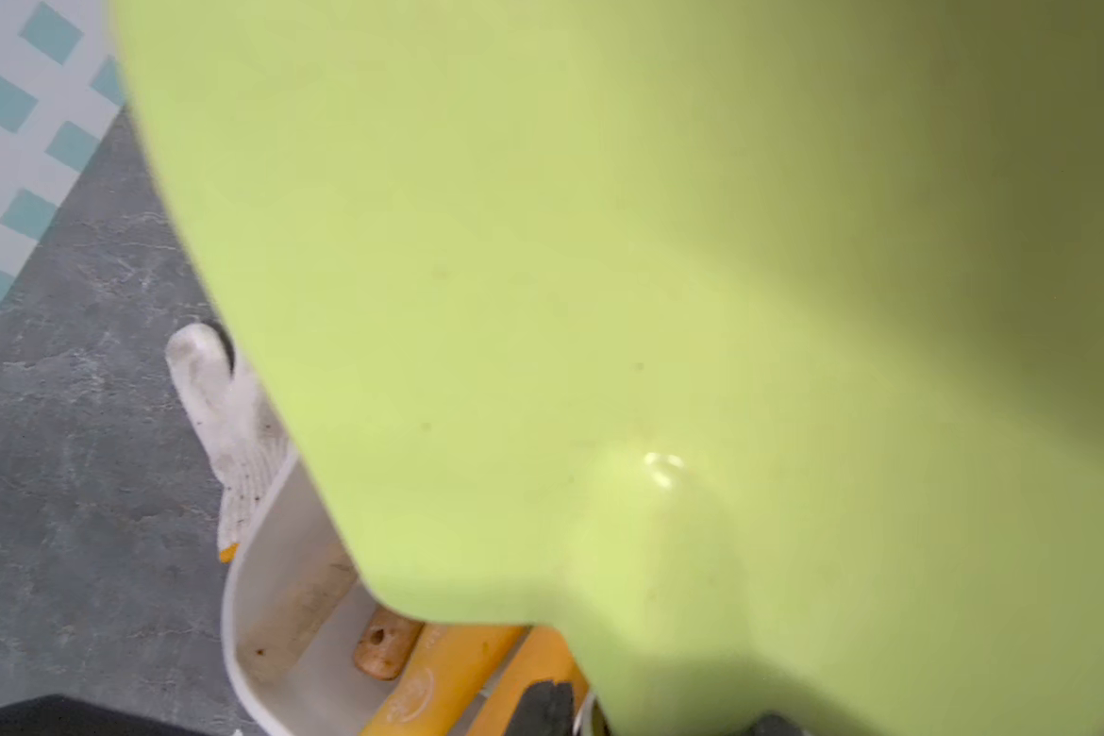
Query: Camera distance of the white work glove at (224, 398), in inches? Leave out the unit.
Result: 14.4
